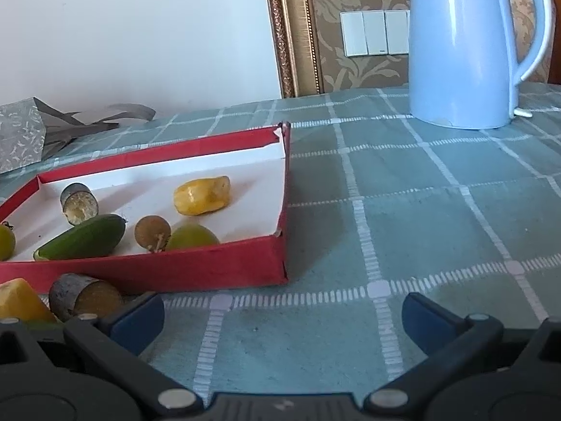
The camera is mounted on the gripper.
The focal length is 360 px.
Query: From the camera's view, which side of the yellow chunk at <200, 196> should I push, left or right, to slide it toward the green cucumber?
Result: right
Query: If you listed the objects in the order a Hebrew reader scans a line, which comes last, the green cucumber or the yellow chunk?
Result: the green cucumber
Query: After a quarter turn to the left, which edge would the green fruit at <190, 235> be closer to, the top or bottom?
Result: bottom
